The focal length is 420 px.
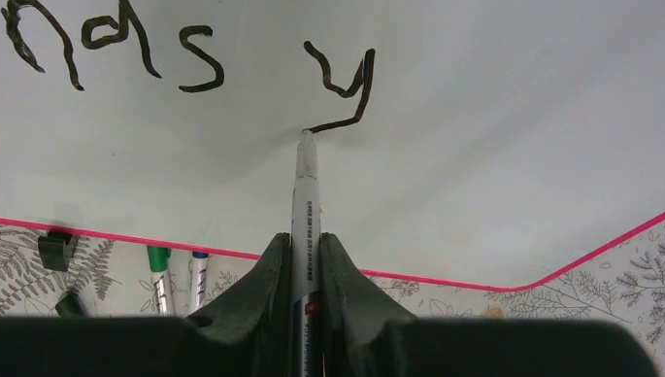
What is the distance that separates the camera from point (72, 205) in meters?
0.22

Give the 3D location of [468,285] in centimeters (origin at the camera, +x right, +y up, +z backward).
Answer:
(9.6, -6.9, -30.4)

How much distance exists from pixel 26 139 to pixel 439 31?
177mm

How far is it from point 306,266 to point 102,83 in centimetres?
10.5

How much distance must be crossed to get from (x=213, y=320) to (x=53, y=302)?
25.3 cm

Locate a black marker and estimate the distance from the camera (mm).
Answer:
(305,195), 149 mm

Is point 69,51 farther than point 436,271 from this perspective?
No

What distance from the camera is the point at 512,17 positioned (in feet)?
0.43

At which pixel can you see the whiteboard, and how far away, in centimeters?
(524, 98), 15.8 centimeters

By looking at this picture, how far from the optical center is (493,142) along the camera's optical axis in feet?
0.58

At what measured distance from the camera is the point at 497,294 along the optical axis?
0.35 m

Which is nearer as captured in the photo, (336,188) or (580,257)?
(336,188)

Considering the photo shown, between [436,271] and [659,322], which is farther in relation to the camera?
[659,322]

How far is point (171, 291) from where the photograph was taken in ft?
0.91

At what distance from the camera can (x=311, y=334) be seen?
0.330 ft

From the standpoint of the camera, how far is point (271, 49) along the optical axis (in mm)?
141

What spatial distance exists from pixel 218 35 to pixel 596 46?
0.12 m

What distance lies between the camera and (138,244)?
0.27 metres

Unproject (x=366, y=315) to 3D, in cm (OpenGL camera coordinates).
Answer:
(0.6, -2.3, -7.7)
